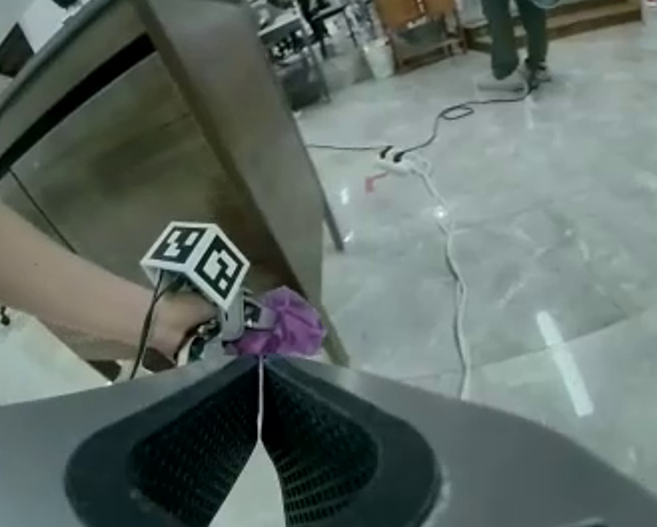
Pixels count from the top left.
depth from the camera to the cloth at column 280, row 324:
41.6 centimeters
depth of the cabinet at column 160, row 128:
28.5 centimeters
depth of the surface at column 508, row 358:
56.5 centimeters
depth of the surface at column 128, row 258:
43.2 centimeters
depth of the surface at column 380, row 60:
224.6 centimeters
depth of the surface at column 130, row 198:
35.1 centimeters
